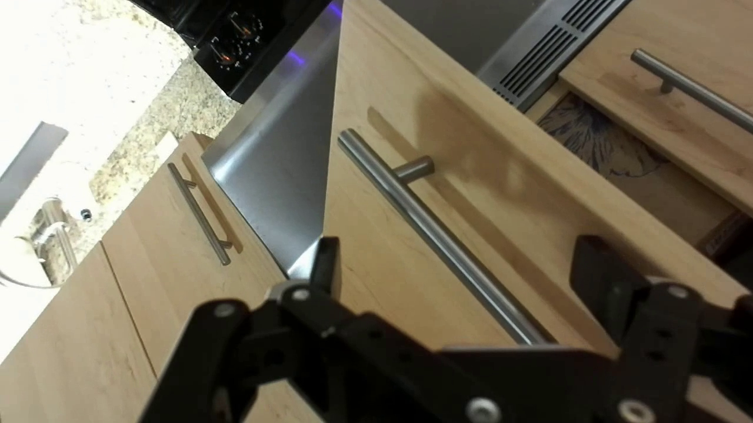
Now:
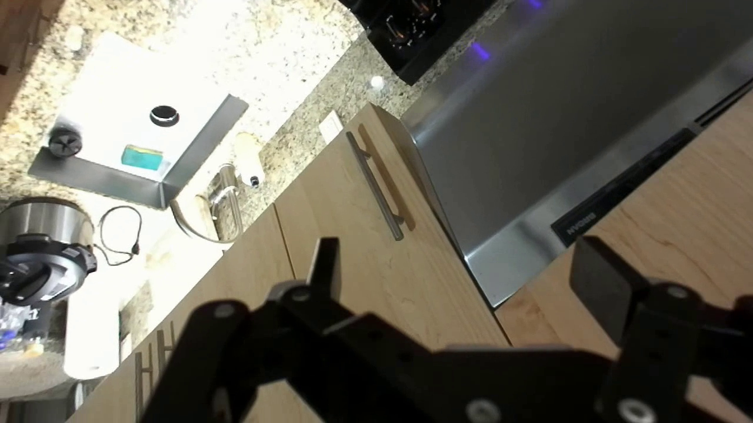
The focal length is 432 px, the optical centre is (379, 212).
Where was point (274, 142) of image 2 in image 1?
[106, 169]
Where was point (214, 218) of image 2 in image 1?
[41, 260]
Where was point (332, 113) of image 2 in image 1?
[168, 134]
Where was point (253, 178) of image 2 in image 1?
[84, 211]
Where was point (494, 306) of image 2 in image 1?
hidden
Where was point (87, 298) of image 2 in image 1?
out of view
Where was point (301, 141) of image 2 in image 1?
[137, 166]
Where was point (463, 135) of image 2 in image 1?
[259, 169]
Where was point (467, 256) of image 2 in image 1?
[289, 271]
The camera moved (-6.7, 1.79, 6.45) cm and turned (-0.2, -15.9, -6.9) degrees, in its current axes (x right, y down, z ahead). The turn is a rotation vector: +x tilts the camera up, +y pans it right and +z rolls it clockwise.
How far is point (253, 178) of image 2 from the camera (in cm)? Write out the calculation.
Same point in image 1: (84, 211)
Lens distortion: small
Corrected for the turn = (84, 211) rotated by (0.2, 15.9, 6.9) degrees = (237, 185)
Parallax in x = 237 - 253 = -16 px
Pixels from centre = 237 - 379 = -142 px
Depth = (focal length * move right - pixels from centre * move ahead) / parallax = (432 * (-6.7) - (-142) * 6.45) / (-16) = (-2894.4 - (-915.9)) / (-16) = -1978.5 / (-16) = 123.7 cm
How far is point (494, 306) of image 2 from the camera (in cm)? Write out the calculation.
Same point in image 1: hidden, so can't triangulate
Depth ~ 45.2 cm
